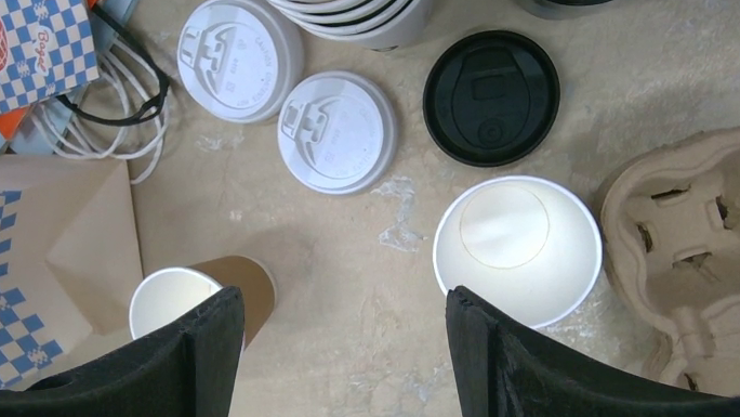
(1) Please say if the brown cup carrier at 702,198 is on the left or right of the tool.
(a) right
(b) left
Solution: (a) right
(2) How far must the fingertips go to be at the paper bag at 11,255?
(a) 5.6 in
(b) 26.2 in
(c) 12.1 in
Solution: (c) 12.1 in
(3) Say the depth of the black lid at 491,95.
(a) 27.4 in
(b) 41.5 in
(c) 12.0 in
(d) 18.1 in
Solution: (c) 12.0 in
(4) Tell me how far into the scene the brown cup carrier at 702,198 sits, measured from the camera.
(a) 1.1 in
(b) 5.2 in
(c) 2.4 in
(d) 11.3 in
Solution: (d) 11.3 in
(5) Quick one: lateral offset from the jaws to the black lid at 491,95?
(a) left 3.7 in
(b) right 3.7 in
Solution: (b) right 3.7 in
